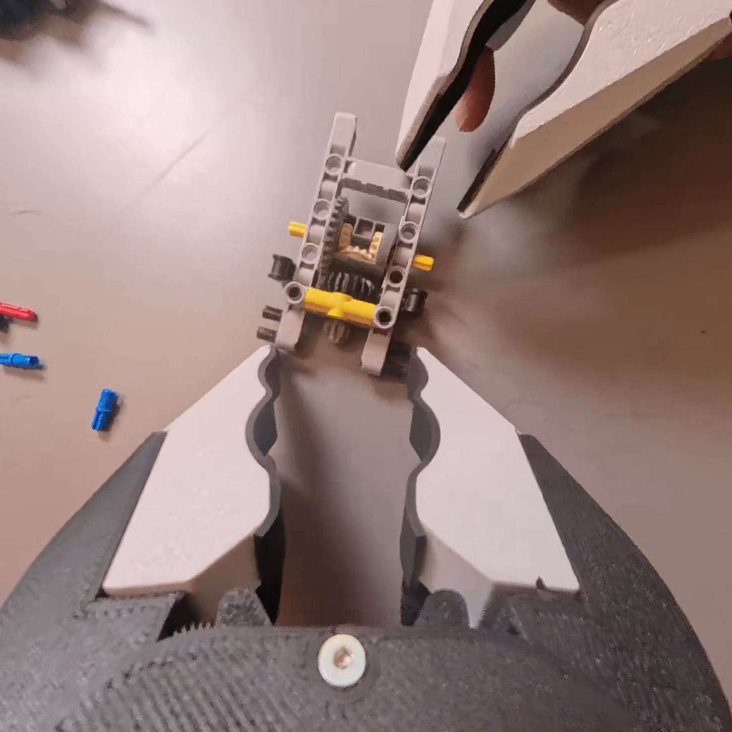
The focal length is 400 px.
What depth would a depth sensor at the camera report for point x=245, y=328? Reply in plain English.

Around 157 millimeters.

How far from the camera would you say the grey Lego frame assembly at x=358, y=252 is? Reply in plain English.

Somewhere near 143 millimeters.

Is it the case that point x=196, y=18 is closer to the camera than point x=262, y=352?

No

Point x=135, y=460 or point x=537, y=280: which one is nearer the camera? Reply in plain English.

Looks like point x=135, y=460.

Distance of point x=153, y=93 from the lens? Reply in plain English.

Depth: 173 millimeters.

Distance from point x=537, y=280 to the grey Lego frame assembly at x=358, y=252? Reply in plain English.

About 75 millimeters.

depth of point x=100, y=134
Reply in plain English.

About 168 millimeters from the camera.

